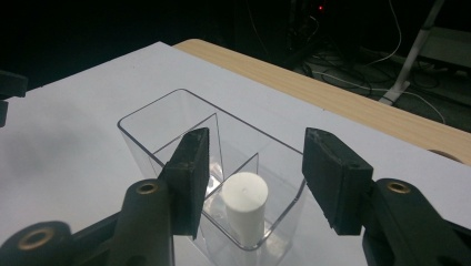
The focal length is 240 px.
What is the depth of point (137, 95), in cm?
38.1
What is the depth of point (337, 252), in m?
0.195
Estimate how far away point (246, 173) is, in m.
0.146
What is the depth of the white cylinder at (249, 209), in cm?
13.2
